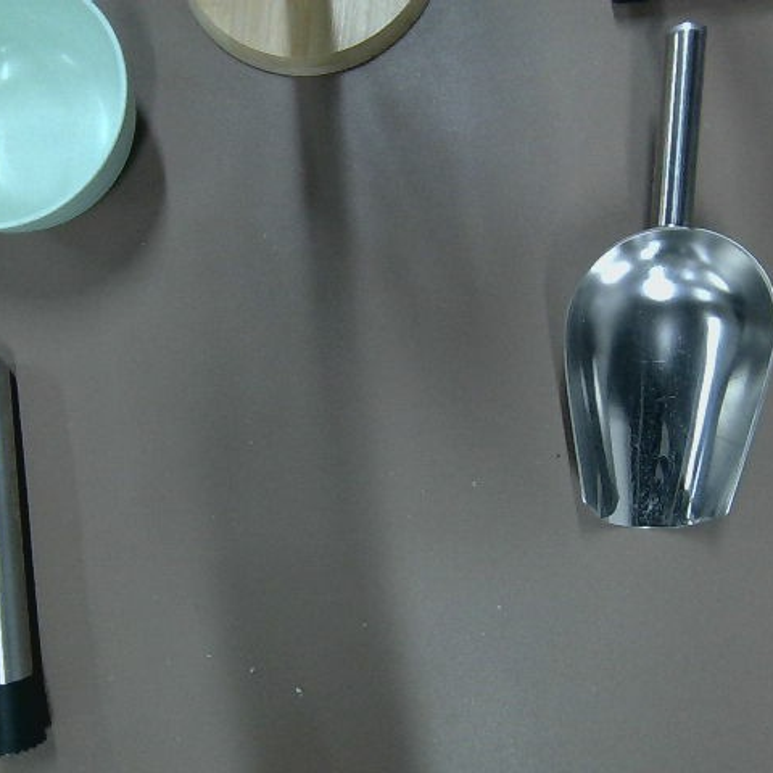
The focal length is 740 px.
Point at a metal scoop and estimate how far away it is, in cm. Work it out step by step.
Position in the image: (670, 393)
Opposite edges: (585, 274), (767, 274)
Size in pixels = 767 - 585 = 182 px
Real size: about 7.9 cm
Distance from the camera = focal length * real size / size in pixels = 740 * 7.9 / 182 = 32.1 cm
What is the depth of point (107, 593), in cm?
40.0
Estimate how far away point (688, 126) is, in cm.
34.0
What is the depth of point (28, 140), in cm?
41.6
